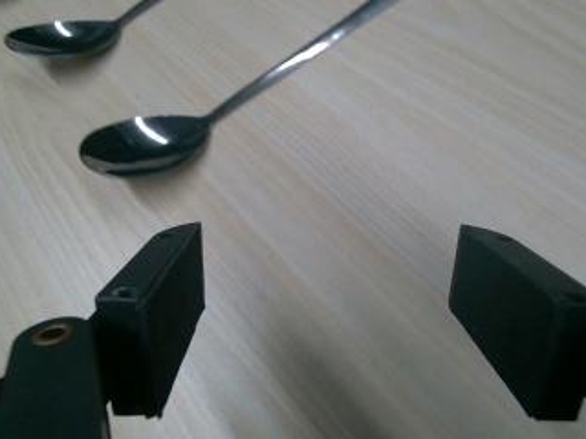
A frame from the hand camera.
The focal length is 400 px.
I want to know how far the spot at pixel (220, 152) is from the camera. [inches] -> 6.4 inches, roughly.
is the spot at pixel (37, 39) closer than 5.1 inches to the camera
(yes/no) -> No
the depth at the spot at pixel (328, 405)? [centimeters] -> Roughly 12.1 centimeters from the viewpoint.
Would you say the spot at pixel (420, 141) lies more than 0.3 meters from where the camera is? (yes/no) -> No
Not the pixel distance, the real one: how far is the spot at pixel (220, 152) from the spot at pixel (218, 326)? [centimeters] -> Just about 7.0 centimeters.
